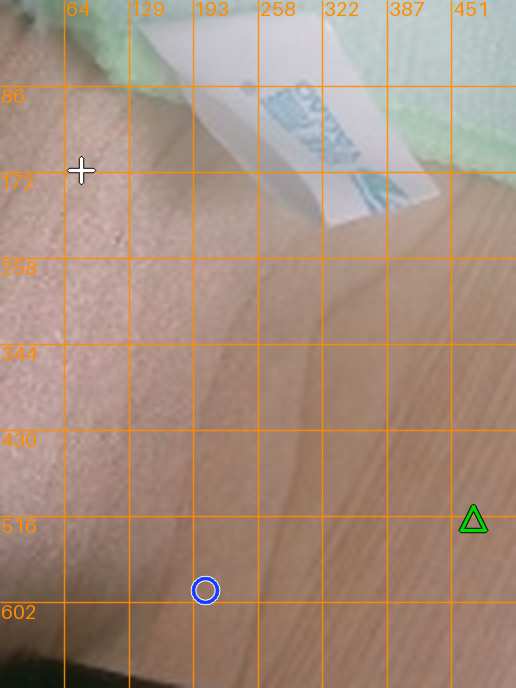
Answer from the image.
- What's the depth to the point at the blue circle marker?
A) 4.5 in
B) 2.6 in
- A
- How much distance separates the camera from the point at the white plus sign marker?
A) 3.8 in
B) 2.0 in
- A
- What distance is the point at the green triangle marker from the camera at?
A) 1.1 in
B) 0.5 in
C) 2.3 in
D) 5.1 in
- D
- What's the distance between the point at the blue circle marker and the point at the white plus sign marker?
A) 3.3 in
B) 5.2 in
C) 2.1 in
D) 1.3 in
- C
